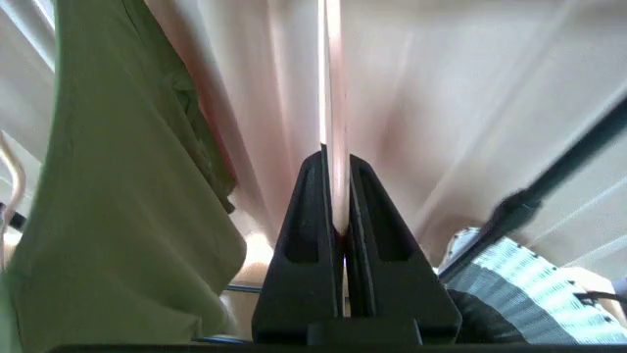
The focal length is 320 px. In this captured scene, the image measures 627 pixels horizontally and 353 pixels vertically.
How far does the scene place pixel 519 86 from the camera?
1.491 feet

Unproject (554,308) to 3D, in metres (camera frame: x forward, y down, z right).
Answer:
(0.683, 0.286, 0.528)

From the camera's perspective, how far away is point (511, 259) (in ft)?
2.306

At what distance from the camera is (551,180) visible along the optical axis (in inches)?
11.50

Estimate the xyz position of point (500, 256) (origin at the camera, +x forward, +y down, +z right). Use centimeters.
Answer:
(71.4, 18.0, 42.7)

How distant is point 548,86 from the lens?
0.454 meters

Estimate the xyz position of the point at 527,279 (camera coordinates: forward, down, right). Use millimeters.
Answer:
(708, 232, 486)

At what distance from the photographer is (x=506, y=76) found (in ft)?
1.449

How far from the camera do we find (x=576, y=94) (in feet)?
1.526

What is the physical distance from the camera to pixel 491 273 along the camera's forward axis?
0.751m

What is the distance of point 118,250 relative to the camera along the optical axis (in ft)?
0.965

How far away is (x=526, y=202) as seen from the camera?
1.044 ft
